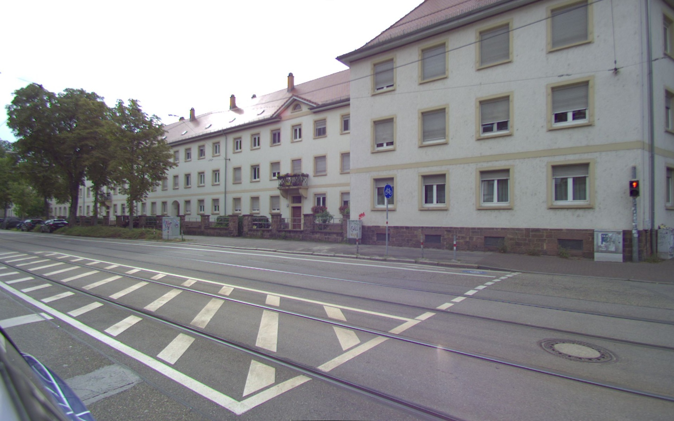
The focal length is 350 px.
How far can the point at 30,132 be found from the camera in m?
28.2

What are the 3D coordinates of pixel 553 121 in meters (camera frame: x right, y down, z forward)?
(8.72, -3.35, 13.81)

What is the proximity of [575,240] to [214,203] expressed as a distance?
32650 mm

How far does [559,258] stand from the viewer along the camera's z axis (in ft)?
44.0

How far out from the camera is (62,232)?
3512cm

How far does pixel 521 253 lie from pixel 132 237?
2460cm

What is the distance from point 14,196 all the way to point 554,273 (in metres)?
60.3

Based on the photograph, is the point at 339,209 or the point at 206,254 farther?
the point at 339,209

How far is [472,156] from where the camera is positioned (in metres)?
15.5

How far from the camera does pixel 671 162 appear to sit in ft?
44.7

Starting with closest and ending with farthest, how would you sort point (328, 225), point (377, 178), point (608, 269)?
point (608, 269) → point (377, 178) → point (328, 225)

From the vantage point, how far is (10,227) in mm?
48366

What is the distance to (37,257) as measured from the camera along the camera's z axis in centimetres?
1378

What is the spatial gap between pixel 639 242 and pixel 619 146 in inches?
130

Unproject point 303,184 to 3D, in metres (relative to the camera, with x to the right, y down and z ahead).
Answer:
(-2.39, -2.04, 29.40)

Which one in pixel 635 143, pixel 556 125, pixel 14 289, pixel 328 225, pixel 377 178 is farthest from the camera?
pixel 328 225

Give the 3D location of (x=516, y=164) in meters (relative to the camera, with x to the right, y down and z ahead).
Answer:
(7.59, -1.80, 14.41)

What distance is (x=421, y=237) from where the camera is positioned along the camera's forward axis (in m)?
16.8

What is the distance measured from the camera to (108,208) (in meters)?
53.0

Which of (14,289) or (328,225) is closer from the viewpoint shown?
(14,289)

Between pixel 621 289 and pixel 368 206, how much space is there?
11.8m

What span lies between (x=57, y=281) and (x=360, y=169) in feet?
45.7

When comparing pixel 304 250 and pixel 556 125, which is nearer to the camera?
pixel 556 125
